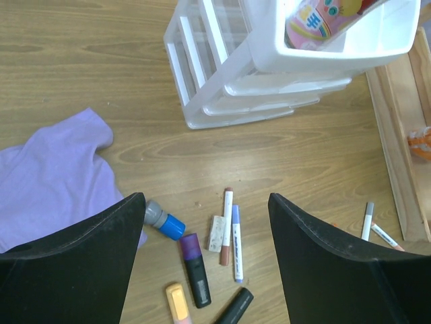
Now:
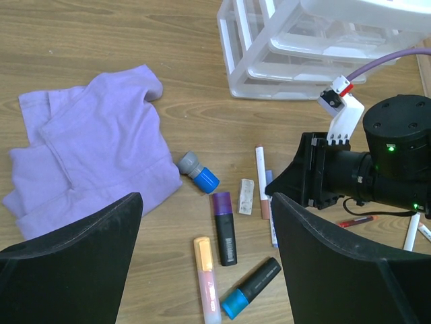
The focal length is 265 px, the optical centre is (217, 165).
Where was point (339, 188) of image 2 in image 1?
moved
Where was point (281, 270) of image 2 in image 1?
[253, 298]
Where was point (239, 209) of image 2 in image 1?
[209, 247]
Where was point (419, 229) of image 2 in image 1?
[371, 228]
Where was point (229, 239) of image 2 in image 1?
[202, 282]
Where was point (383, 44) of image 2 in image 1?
[332, 78]
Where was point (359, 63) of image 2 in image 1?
[312, 93]
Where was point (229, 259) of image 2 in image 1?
[203, 301]
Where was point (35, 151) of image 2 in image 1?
out of view
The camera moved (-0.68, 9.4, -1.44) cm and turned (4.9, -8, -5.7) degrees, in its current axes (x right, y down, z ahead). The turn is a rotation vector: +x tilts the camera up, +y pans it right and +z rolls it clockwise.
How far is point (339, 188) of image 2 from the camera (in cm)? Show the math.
Same point in image 1: it moved, so can't triangulate
Estimated depth ≈ 32.2 cm
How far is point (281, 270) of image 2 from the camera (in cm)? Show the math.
Same point in image 1: (253, 298)
Lens distortion: small
Corrected for the turn = (253, 298) rotated by (-4.9, 8, 5.7) degrees = (279, 337)
Disparity in y = 337 - 270 = 67 px
Pixels from centre = 337 - 165 = 172 px
Depth = (focal length × move down - pixels from centre × move ahead) / disparity = (265 × 9.4 - 172 × (-1.44)) / 67 = (2491 - (-247.68)) / 67 = 2738.68 / 67 = 40.9 cm
